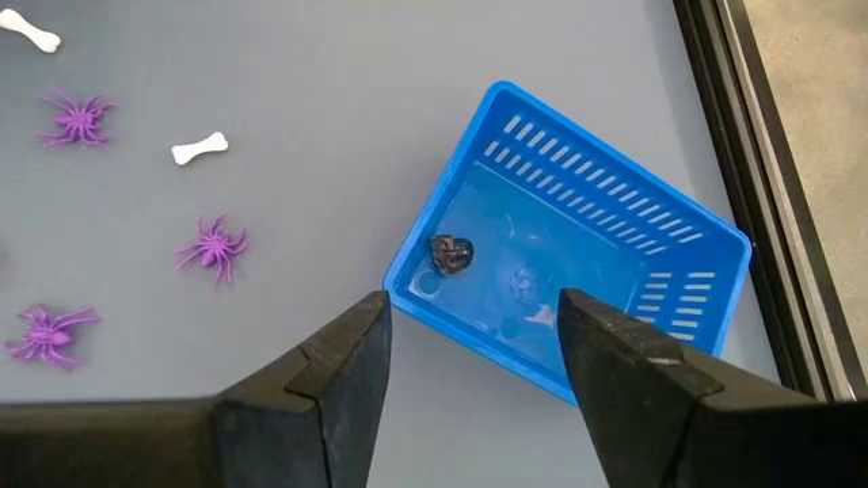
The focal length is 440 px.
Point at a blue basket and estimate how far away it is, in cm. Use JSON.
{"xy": [574, 222], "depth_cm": 25.7}
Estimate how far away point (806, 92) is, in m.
1.51
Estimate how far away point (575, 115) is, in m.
0.27
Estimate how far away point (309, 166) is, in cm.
22.9
